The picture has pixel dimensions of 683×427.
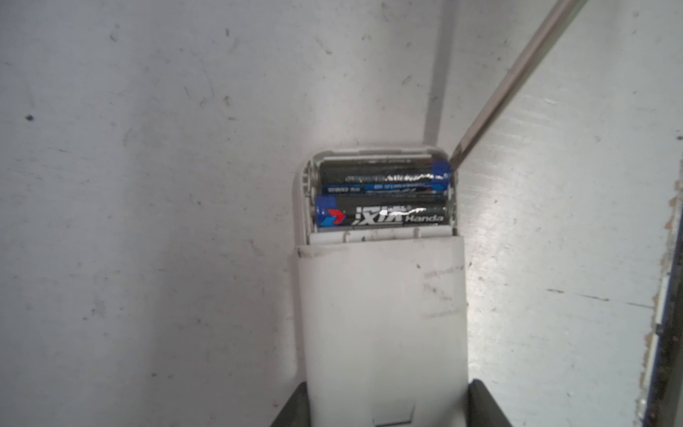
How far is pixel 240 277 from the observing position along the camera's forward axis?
3.91 inches

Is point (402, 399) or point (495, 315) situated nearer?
point (402, 399)

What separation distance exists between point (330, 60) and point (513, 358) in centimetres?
11.8

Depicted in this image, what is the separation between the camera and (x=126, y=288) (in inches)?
4.11

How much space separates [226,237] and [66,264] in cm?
5.6

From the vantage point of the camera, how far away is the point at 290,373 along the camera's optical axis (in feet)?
0.31

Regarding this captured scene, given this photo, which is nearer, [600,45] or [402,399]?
[402,399]

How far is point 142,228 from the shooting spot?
4.12 inches

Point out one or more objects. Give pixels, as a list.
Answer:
- white remote control (383, 314)

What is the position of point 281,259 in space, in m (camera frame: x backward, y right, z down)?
(-0.098, -0.020, 0.016)

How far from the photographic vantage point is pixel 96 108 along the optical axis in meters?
0.11

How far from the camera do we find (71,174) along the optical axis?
109 millimetres

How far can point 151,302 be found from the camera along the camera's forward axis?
10.3cm

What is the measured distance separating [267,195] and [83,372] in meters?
0.09

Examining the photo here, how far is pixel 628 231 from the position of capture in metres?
0.08

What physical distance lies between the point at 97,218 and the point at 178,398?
66 mm

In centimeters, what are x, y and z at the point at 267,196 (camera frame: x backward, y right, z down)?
(-10.0, -2.5, -0.5)
